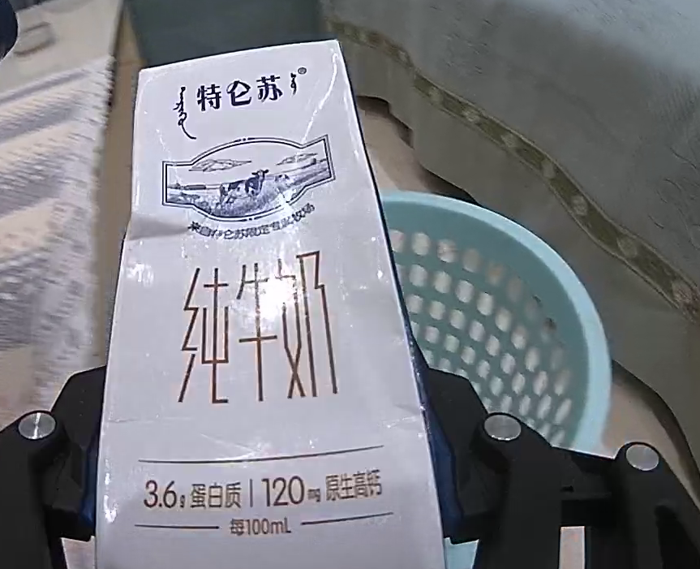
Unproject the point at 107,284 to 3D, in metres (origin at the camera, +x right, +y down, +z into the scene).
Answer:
(-0.121, 0.003, 0.231)

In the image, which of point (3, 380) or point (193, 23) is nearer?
point (3, 380)

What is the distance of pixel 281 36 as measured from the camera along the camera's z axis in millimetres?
1269

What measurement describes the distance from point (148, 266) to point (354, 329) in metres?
0.042

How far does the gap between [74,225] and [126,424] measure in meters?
0.220

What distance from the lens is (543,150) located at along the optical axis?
0.592m

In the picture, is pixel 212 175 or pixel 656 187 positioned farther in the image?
pixel 656 187

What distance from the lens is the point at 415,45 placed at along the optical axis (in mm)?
779

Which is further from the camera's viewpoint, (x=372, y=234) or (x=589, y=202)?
(x=589, y=202)

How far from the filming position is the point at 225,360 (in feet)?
0.278

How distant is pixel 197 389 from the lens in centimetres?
8.2

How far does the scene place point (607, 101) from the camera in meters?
0.454

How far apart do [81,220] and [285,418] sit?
0.766 ft

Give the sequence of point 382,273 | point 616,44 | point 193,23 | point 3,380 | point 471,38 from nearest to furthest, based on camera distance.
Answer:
point 382,273
point 3,380
point 616,44
point 471,38
point 193,23

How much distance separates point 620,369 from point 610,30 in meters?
0.424

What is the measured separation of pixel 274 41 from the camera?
127.5cm

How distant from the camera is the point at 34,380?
0.589 ft

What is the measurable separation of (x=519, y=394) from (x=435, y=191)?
0.602 m

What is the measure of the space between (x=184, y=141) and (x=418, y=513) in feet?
0.294

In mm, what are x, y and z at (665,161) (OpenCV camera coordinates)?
(317, -105, 412)

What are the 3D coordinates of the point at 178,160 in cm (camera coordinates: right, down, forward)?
(-3.8, -2.7, 10.3)

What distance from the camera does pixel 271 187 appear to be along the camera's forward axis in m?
0.101

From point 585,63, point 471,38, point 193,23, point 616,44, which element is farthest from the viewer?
point 193,23
